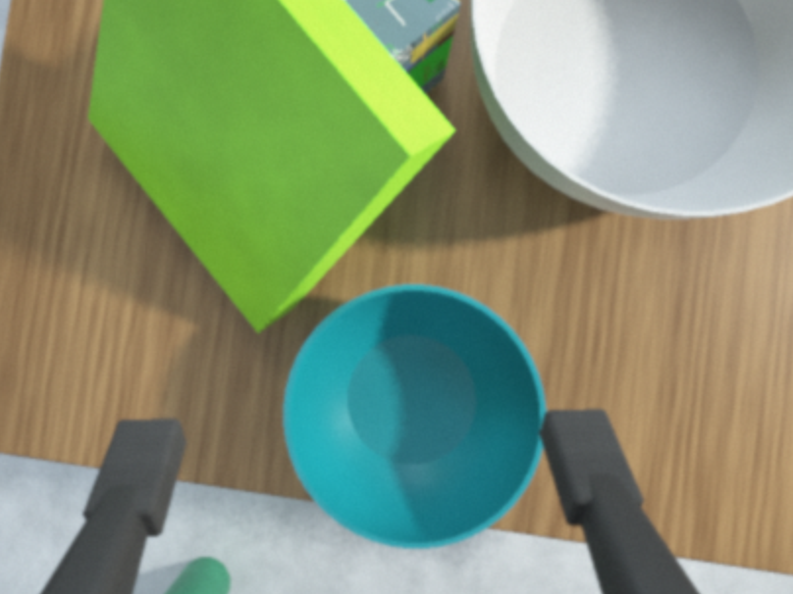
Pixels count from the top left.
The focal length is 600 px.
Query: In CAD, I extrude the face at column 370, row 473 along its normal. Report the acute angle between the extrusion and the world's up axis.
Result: approximately 46 deg
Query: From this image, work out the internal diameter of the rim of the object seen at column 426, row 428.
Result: approximately 5.4 in
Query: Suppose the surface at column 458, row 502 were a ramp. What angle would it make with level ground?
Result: approximately 62 deg
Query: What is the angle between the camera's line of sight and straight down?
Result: approximately 0 deg
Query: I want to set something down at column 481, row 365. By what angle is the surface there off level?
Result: approximately 45 deg
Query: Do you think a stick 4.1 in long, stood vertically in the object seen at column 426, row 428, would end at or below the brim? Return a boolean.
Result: false
